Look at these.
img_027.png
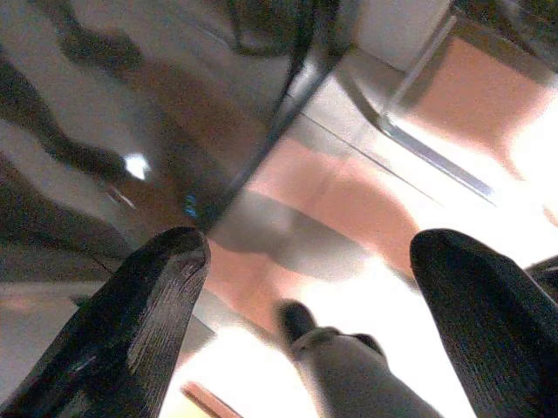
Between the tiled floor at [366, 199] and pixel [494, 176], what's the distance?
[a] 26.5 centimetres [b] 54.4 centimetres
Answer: [a]
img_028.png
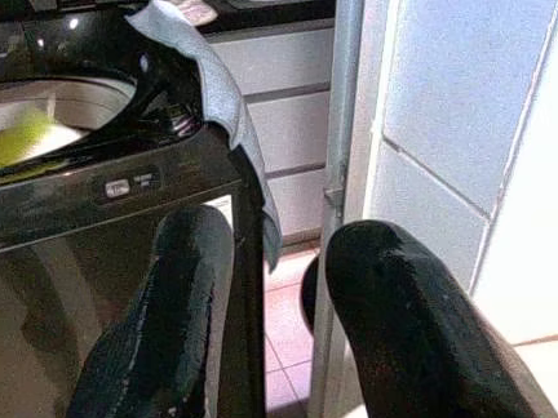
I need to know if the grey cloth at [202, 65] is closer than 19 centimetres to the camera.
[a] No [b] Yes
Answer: [a]
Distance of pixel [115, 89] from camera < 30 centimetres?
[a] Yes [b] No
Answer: [b]
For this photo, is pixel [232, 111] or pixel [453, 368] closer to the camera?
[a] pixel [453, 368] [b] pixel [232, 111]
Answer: [a]
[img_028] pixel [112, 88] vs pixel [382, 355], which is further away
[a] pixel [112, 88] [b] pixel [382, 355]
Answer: [a]
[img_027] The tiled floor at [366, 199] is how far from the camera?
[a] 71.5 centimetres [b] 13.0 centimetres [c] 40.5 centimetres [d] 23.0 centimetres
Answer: [a]
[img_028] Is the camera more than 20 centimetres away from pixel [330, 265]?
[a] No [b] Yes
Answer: [a]
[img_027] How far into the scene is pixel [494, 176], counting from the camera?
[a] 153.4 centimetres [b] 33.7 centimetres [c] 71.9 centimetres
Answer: [c]
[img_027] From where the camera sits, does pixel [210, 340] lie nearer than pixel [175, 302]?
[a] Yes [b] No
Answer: [b]
